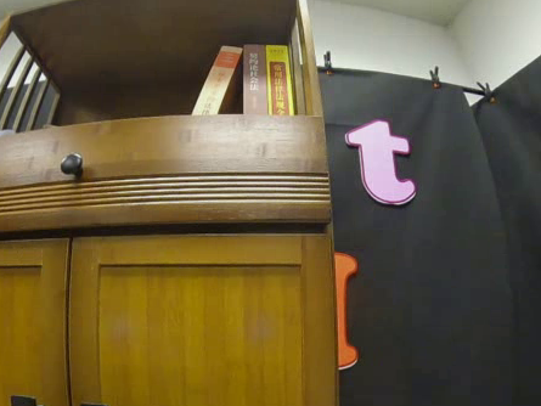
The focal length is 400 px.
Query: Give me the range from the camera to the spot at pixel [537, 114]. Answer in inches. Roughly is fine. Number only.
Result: 37
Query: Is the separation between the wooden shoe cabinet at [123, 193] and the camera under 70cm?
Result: yes
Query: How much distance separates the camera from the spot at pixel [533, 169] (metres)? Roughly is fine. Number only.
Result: 0.93
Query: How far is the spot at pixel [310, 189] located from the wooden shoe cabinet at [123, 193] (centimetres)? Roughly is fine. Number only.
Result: 20
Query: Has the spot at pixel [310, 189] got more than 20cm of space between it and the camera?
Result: yes
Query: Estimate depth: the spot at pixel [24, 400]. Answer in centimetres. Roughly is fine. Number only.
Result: 28
